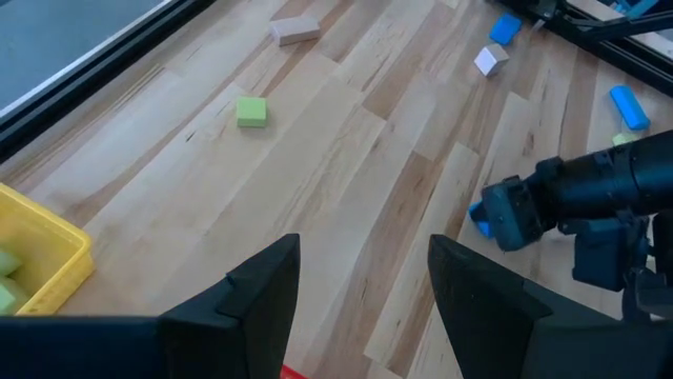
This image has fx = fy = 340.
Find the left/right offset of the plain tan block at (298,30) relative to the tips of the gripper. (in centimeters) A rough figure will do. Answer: 7 cm to the left
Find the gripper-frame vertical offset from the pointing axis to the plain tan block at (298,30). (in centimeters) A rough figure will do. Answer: 10 cm up
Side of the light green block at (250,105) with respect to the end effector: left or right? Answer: Left
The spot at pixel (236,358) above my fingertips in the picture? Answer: Nope
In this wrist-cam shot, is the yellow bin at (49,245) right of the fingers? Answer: Nope
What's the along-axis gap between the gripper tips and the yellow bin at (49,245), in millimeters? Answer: Approx. 145 mm
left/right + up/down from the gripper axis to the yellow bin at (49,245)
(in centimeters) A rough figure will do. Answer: 25 cm to the left / 8 cm down
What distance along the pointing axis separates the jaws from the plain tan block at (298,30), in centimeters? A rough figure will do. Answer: Approx. 40 cm
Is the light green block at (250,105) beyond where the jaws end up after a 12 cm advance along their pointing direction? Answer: Yep
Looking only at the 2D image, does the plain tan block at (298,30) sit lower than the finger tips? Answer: Nope
